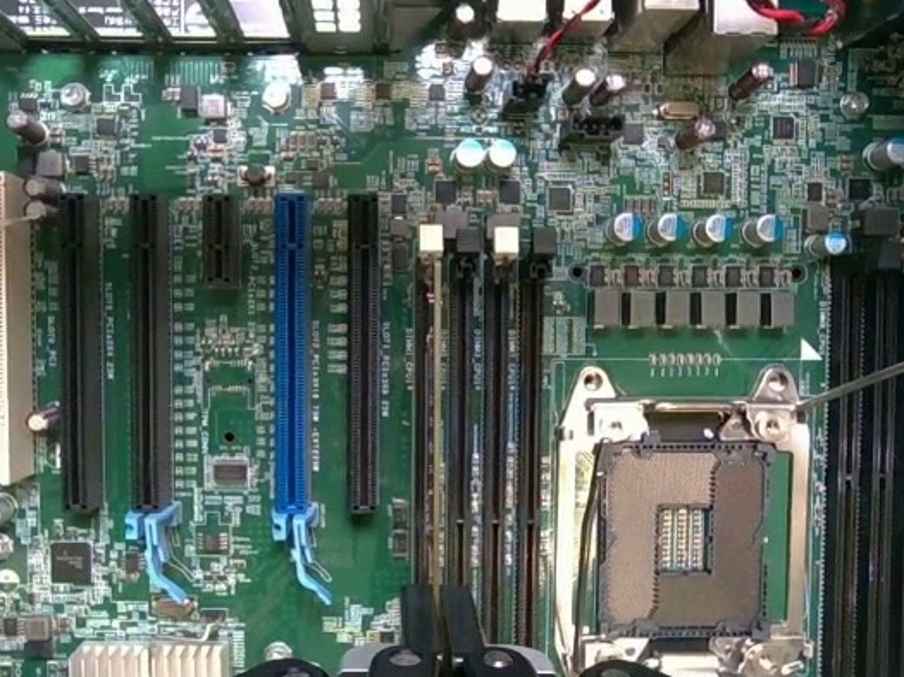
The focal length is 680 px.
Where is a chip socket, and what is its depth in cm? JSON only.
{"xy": [684, 505], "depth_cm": 20.2}
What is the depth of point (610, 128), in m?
0.192
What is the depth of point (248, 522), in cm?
20.1
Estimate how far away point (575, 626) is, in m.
0.202
